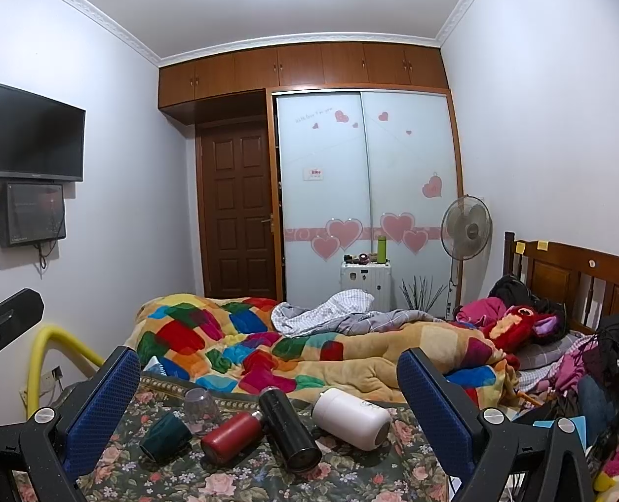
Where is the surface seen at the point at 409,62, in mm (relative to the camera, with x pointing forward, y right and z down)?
(2180, 918, -1614)

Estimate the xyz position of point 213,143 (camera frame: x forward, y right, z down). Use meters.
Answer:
(2.977, -0.977, -1.152)

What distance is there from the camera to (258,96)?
2.402 m

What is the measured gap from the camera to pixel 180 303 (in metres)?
1.196

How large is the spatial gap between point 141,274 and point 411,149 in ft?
7.728

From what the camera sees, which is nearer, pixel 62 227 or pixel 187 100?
pixel 62 227

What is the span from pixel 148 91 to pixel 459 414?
2.855 metres

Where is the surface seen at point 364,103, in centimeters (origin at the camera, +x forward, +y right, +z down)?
(226.8, 47.5, -119.5)

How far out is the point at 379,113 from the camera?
7.451 feet

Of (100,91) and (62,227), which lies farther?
(100,91)

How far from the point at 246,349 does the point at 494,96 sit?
205.6cm

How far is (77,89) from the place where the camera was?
4.072ft

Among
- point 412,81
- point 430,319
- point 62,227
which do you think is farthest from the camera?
point 412,81

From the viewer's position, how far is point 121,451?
414 mm

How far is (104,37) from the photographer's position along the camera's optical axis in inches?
54.47

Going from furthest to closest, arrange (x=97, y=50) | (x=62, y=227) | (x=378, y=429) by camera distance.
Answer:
(x=97, y=50) > (x=62, y=227) > (x=378, y=429)

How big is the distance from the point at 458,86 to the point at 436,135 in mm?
486

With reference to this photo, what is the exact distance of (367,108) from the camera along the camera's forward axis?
2273 mm

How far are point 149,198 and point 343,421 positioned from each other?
2.354 metres

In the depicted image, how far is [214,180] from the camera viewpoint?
3.017 m

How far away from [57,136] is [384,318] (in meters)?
1.752

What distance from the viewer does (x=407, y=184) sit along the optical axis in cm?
232.8

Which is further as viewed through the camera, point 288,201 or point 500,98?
point 288,201
